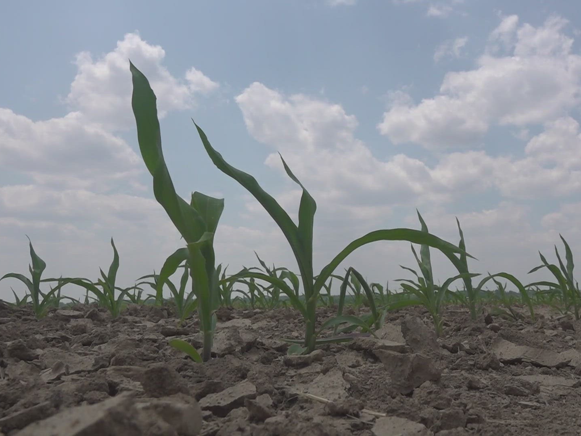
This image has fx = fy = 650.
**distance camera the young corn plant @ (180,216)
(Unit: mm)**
The camera is separated from the young corn plant @ (180,216) by 455 mm.

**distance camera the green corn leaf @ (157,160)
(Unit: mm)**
The camera is separated from the green corn leaf @ (157,160) by 449 mm.

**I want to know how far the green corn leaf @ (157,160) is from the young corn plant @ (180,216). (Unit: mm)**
The green corn leaf @ (157,160) and the young corn plant @ (180,216) are 41 mm apart.

